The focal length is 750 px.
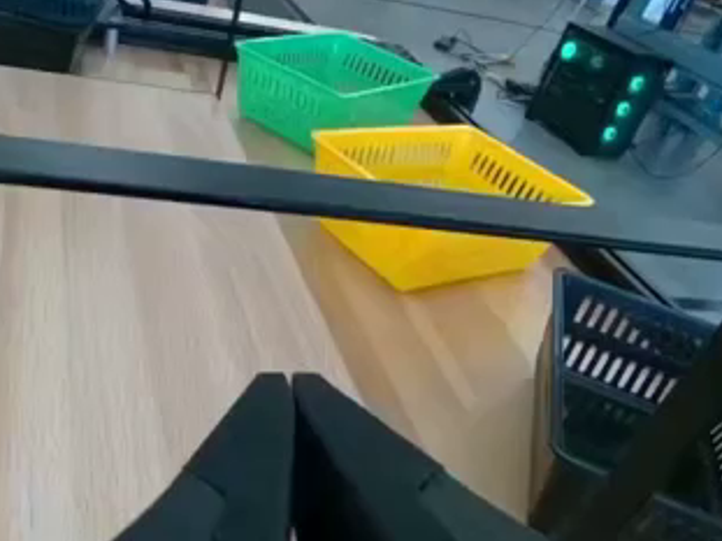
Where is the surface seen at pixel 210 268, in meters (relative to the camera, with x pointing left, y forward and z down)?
(0.069, 0.337, -0.001)

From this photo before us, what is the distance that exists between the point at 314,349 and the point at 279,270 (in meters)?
0.053

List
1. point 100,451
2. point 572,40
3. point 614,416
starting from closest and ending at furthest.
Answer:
point 100,451
point 614,416
point 572,40

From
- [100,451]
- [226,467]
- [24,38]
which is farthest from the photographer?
[24,38]

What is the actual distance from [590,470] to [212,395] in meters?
0.145

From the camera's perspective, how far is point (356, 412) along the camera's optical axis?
0.094m

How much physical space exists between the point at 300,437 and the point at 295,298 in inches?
10.01

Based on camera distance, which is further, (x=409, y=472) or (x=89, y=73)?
(x=89, y=73)

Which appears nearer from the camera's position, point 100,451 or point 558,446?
point 100,451

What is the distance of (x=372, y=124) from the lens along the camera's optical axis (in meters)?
0.625

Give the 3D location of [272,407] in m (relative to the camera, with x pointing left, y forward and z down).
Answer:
(0.011, 0.093, 0.017)

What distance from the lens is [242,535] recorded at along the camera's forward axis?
0.062 m

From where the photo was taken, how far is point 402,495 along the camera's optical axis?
0.072 meters

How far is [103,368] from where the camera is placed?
0.263m

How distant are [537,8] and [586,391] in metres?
5.831

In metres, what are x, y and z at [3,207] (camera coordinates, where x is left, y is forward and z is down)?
(0.163, 0.322, -0.029)

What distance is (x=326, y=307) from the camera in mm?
425

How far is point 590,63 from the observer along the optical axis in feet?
12.851

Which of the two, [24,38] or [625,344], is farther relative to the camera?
[24,38]

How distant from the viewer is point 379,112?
62.6cm

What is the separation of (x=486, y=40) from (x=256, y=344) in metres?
5.281

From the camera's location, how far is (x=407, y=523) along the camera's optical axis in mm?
67

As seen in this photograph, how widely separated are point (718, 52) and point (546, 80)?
0.737m
